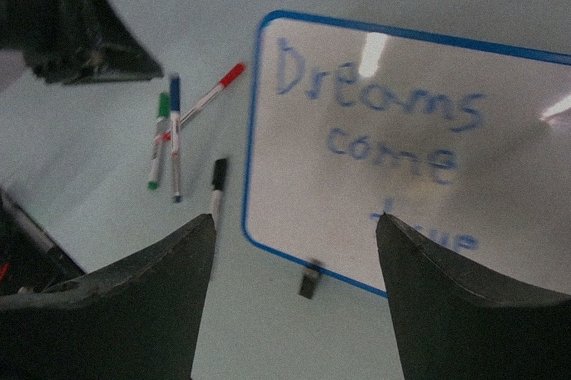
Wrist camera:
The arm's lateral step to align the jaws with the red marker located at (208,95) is 0.117 m to the left.
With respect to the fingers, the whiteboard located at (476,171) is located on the right.
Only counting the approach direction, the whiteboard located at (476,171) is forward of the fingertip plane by 0.079 m.
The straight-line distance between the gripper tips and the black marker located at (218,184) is 0.269 m.
